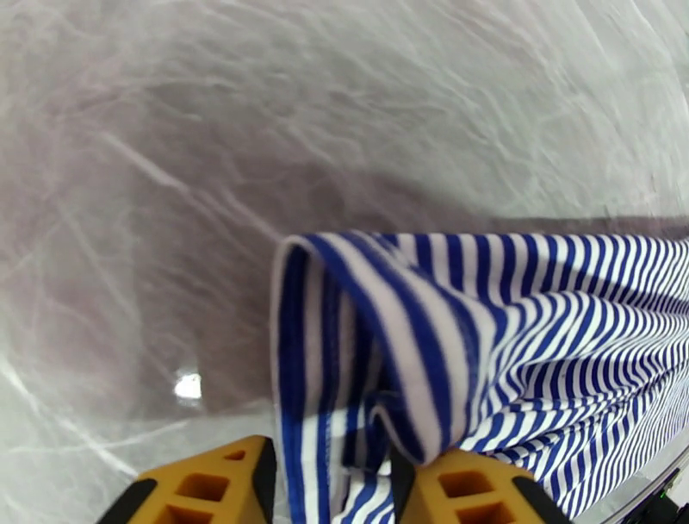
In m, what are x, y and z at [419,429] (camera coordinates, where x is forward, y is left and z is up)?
(0.065, -0.017, -0.031)

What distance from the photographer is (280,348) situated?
0.089 m

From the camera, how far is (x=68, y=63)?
0.067 meters

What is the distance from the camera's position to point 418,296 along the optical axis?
0.070 meters

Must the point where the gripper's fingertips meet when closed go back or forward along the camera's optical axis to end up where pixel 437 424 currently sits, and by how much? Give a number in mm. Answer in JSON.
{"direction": "back", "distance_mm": 25}

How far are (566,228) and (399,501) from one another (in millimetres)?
104

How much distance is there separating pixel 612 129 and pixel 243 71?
5.53 inches

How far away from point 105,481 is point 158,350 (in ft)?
0.238

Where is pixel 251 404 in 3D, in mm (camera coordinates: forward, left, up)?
(102, 25, -40)

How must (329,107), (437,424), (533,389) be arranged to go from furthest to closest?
(533,389) > (329,107) > (437,424)

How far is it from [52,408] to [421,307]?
12.7 centimetres

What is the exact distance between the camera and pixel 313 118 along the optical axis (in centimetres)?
8.6

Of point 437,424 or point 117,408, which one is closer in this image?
point 437,424

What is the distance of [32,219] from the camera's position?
0.076 meters

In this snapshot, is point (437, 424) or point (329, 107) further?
point (329, 107)

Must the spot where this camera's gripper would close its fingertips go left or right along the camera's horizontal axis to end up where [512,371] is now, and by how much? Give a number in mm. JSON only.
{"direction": "right", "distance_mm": 52}

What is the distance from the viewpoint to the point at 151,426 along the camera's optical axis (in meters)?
0.097

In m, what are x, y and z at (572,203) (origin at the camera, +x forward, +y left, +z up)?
(0.107, -0.085, 0.024)

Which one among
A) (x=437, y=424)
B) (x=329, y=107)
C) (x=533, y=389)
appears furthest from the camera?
(x=533, y=389)

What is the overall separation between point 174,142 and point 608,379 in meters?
0.181

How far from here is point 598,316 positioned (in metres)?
0.097

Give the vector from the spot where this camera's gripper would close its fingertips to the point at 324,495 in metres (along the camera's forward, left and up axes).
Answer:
(0.009, 0.006, -0.024)

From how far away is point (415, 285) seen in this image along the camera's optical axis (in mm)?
72

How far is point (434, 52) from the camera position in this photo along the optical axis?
8.7 centimetres

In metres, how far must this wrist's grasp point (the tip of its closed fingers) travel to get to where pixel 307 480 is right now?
0.021

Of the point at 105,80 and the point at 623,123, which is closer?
the point at 105,80

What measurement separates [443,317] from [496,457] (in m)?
0.083
